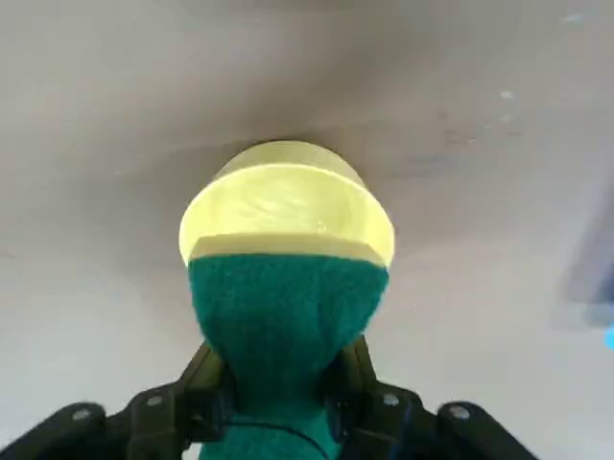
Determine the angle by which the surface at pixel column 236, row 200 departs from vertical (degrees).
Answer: 82°
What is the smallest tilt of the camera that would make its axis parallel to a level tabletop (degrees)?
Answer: 49°
